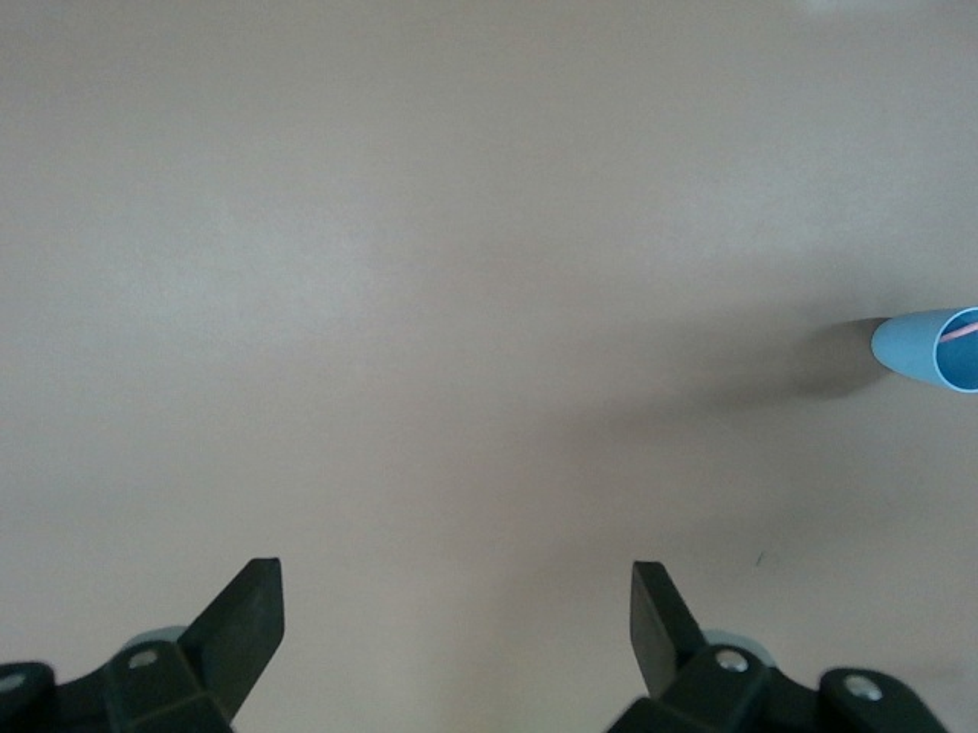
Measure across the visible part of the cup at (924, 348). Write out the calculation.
Real size: about 6.6 cm
Endpoints: (924, 312), (924, 381)
Size in pixels = 381 - 312 = 69 px
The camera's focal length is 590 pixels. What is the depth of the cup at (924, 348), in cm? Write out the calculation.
Depth = focal length * real size / size in pixels = 590 * 6.6 / 69 = 56.4 cm
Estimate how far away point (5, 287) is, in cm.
60.1
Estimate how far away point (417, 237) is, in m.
0.61
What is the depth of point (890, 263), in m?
0.63
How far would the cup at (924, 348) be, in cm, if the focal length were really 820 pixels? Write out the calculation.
Depth = focal length * real size / size in pixels = 820 * 6.6 / 69 = 78.4 cm
